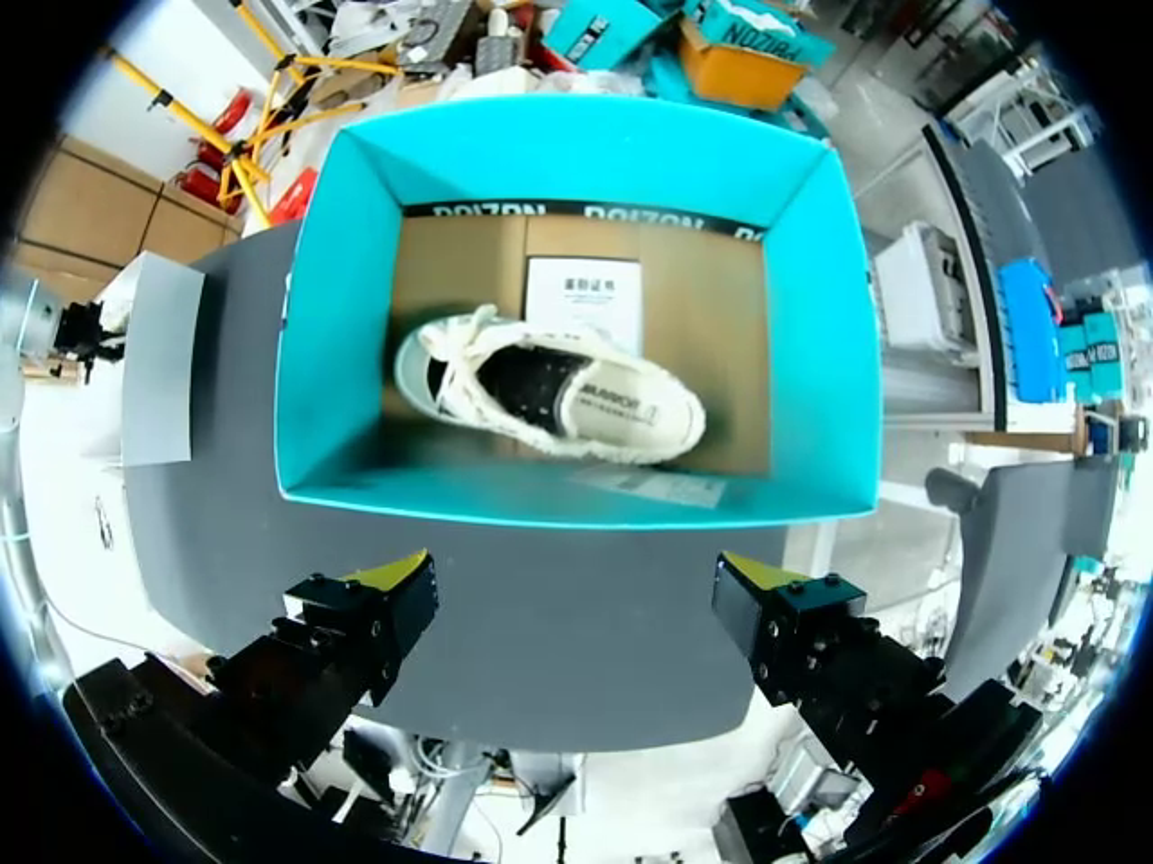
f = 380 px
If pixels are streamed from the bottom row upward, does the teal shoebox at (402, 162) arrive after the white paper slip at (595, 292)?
yes
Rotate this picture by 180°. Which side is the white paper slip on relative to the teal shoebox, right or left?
left
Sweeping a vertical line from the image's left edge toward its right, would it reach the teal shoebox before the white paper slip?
yes
